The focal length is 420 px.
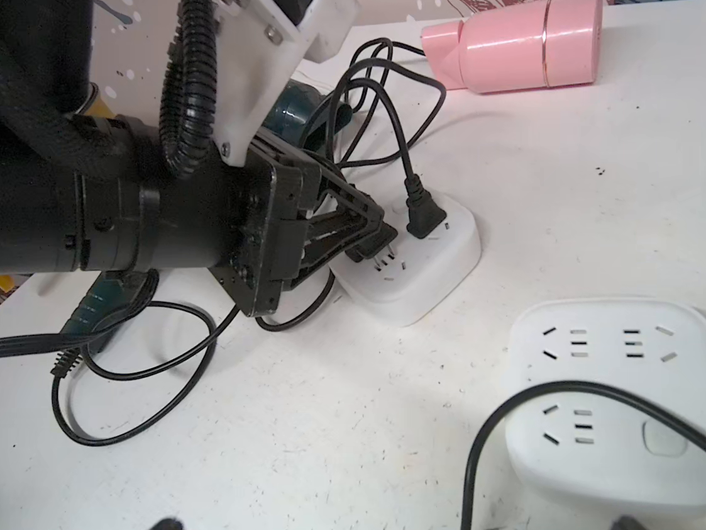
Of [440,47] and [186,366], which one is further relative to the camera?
[440,47]

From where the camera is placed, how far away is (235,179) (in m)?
0.195

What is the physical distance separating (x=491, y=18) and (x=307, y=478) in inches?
15.17

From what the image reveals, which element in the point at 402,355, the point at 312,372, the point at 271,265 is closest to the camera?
the point at 271,265

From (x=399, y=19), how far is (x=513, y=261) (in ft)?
1.658

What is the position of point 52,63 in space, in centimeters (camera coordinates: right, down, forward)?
(-8.4, -5.2, 13.3)

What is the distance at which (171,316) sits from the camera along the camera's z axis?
15.92 inches

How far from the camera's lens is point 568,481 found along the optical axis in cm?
17.1

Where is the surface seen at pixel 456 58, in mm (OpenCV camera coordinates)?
(101, -183, 412)

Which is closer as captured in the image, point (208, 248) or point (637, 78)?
point (208, 248)

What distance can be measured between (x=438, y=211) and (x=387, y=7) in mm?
489

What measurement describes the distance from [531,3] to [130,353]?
1.490 feet

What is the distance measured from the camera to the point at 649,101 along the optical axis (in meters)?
0.338

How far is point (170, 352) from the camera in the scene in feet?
1.227

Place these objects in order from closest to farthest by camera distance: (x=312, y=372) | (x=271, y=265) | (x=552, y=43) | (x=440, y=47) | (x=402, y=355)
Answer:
(x=271, y=265) → (x=402, y=355) → (x=312, y=372) → (x=552, y=43) → (x=440, y=47)

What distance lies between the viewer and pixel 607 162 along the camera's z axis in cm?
31.4

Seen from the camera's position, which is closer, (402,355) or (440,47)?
(402,355)

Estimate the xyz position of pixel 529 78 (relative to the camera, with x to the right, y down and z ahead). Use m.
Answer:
(0.163, -0.158, 0.386)

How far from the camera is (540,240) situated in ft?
0.966

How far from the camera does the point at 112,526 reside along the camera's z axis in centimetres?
28.8

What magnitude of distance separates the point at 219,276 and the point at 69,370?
0.273 meters

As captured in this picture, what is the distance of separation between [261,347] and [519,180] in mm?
242

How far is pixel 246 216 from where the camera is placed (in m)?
0.193
